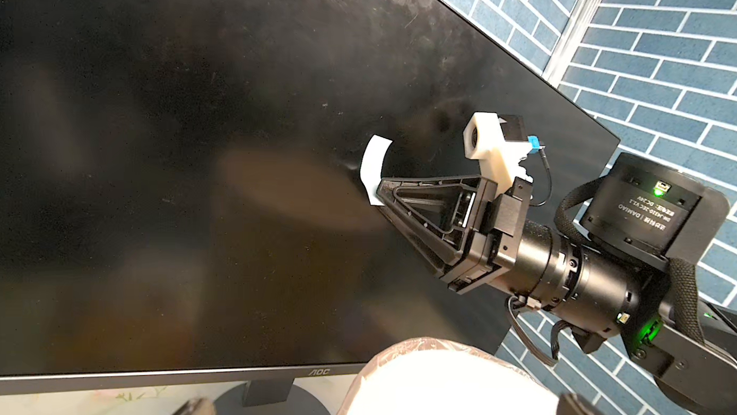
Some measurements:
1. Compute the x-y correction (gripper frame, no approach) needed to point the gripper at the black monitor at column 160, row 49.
Left 13.2 centimetres, then up 6.6 centimetres.
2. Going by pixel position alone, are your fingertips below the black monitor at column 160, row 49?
Yes.
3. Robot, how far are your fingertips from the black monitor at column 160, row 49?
About 21.9 centimetres.
